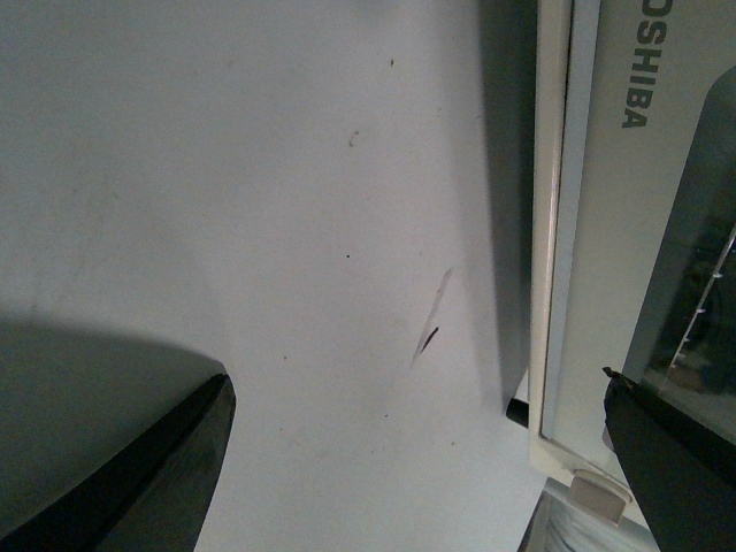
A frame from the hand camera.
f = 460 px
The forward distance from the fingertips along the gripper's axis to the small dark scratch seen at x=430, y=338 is 7.2 centimeters.
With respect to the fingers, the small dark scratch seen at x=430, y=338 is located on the right.
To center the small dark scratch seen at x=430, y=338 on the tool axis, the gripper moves 1.7 centimeters right and 4.3 centimeters down.
